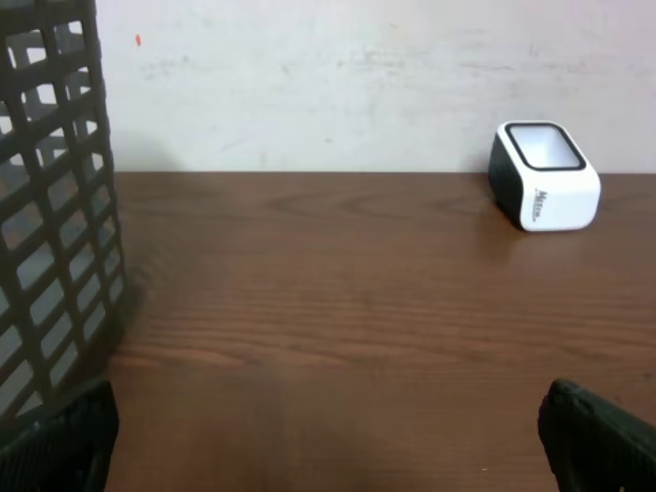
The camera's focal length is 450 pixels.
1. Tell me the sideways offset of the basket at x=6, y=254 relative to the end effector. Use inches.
5.5 in left
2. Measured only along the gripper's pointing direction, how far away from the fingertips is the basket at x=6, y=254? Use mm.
100 mm
